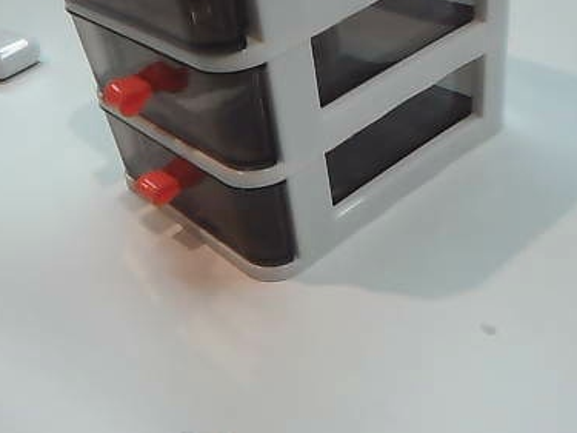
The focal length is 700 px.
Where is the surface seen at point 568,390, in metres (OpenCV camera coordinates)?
(0.094, 0.058, 0.240)

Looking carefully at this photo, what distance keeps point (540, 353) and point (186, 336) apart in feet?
0.437

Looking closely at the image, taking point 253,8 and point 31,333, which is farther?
point 31,333

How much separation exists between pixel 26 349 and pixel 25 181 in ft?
0.433

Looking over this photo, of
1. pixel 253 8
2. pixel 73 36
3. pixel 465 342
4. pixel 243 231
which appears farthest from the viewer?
pixel 73 36

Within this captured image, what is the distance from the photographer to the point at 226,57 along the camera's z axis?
23.9 cm

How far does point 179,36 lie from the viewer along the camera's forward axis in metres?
0.246

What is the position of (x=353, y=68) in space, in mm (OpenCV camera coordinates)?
(26, -60, 284)

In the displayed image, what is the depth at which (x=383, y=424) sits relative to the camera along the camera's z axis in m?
0.239

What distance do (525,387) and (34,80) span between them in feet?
1.282

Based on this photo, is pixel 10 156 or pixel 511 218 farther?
pixel 10 156

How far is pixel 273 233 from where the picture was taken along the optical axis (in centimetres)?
28.7

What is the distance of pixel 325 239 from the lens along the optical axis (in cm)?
30.4

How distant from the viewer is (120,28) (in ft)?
0.909

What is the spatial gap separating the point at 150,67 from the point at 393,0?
0.338ft

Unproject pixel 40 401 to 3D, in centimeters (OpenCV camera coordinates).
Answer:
(-9.3, 7.0, 26.5)

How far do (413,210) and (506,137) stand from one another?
74 mm

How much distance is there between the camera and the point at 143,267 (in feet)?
1.043

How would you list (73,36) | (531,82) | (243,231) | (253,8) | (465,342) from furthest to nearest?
1. (73,36)
2. (531,82)
3. (243,231)
4. (465,342)
5. (253,8)

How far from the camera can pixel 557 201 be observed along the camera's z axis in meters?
0.316

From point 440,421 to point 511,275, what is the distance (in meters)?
0.076

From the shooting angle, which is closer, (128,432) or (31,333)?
(128,432)

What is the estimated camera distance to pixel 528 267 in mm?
286
